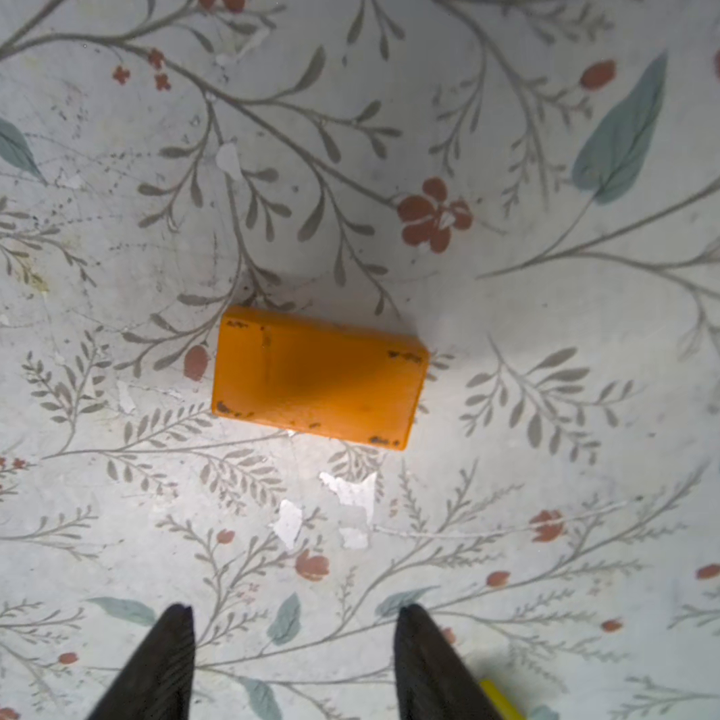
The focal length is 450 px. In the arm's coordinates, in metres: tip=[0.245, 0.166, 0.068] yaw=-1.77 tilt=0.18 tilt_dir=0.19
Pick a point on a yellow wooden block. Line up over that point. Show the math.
Yellow wooden block: at (317, 377)
Where the gripper would land: (305, 474)
Error right in the picture ~ 0.005 m
Error up in the picture ~ 0.037 m
Picture right, in the arm's axes = (cos(yaw), sin(yaw)) = (cos(-1.77), sin(-1.77)) = (-0.198, -0.980)
Picture up, in the arm's axes = (-sin(yaw), cos(yaw)) = (0.980, -0.198)
Move = error right * picture right + error up * picture up = 0.005 * (-0.198, -0.980) + 0.037 * (0.980, -0.198) = (0.035, -0.012) m
Target = tip + move = (0.245, 0.166) + (0.035, -0.012) = (0.280, 0.154) m
Distance to move = sqrt(0.035**2 + (-0.012)**2) = 0.037 m
Lined up already (within 0.02 m)? 0.037 >= 0.02, so no
